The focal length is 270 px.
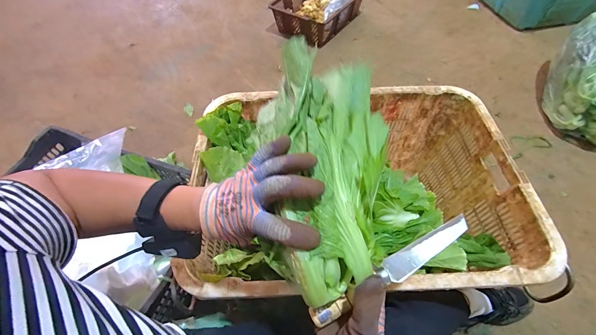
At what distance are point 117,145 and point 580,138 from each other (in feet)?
5.114

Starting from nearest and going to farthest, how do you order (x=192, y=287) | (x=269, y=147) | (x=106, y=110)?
(x=269, y=147), (x=192, y=287), (x=106, y=110)

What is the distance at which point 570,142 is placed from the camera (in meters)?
1.019

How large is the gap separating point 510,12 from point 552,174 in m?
0.962

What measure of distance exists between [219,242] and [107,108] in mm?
878

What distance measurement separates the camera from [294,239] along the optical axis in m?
0.249

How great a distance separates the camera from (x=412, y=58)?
53.81 inches

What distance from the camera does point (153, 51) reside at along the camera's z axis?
4.480ft

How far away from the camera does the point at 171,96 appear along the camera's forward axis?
119.7cm

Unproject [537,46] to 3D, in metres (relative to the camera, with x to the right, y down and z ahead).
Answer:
(1.188, -0.599, 1.352)

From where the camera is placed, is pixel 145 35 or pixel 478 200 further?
pixel 145 35

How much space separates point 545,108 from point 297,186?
1.352 metres

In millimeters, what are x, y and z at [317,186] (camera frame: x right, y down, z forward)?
(18, 18, 253)

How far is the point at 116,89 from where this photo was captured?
124.6 cm

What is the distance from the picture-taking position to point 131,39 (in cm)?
144.8

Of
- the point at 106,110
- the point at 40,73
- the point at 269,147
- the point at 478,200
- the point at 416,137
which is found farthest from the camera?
the point at 40,73

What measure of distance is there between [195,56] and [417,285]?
4.950ft

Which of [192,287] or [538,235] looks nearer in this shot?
[192,287]

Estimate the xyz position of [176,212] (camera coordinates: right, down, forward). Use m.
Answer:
(-0.139, 0.052, 0.312)

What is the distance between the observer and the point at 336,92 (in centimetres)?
36.0

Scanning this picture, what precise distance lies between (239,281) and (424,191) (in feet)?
1.800

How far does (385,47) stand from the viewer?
55.70 inches

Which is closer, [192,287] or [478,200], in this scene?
[192,287]
